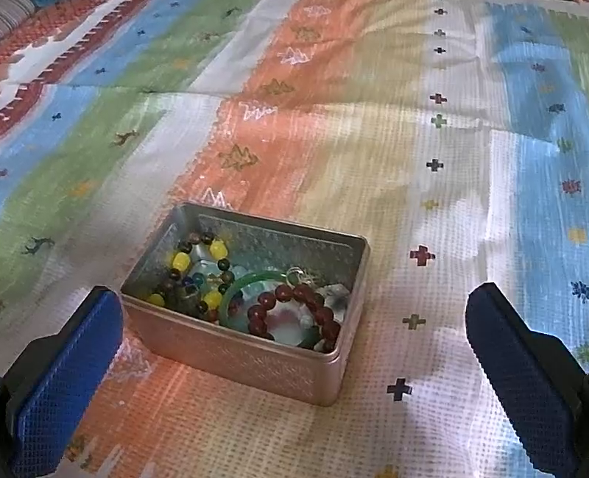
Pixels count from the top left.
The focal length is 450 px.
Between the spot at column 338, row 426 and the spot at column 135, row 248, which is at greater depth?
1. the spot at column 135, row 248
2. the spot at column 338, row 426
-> 1.
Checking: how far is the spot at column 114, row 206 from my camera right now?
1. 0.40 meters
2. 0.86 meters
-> 1.
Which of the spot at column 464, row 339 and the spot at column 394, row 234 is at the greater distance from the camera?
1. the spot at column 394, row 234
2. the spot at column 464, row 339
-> 1.
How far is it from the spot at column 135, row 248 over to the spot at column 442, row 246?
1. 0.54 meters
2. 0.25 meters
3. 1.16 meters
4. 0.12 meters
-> 2.
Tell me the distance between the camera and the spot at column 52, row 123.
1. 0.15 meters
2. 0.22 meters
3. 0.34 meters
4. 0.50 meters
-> 4.
